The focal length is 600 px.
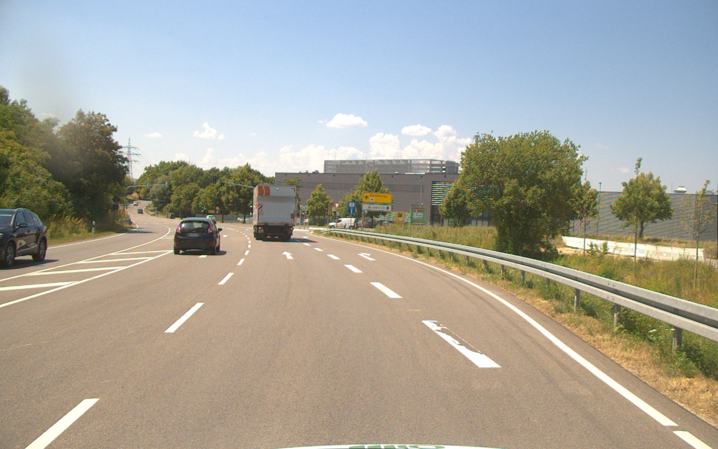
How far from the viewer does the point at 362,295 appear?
12502 mm

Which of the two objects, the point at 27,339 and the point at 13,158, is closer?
the point at 27,339

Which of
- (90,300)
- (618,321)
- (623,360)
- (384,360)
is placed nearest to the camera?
(384,360)

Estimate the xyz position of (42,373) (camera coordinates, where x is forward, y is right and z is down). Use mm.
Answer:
(5860, -3126, 1407)

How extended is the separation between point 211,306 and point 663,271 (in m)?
20.8

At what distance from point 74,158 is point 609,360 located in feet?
171

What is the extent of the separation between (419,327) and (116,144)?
5462 cm

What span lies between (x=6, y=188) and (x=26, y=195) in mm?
1196

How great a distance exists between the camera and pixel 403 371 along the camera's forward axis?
6239 mm

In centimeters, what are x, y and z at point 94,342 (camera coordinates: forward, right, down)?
(749, -335, 144)

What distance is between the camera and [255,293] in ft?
41.2

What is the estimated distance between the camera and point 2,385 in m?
5.50

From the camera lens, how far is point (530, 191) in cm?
3307

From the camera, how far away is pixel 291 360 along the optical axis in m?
6.68

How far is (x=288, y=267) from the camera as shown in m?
19.3

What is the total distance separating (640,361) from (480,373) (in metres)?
2.05

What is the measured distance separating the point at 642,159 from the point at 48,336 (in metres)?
25.2

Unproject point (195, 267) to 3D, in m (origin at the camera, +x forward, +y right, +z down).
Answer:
(18.66, -5.23, 1.38)

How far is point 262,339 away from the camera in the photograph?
7.75 m

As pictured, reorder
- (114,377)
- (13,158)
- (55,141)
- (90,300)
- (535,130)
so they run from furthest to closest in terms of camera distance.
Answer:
(55,141)
(13,158)
(535,130)
(90,300)
(114,377)

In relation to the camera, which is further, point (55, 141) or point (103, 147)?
point (103, 147)

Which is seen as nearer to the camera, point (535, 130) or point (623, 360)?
point (623, 360)

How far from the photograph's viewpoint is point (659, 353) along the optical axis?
6933 millimetres
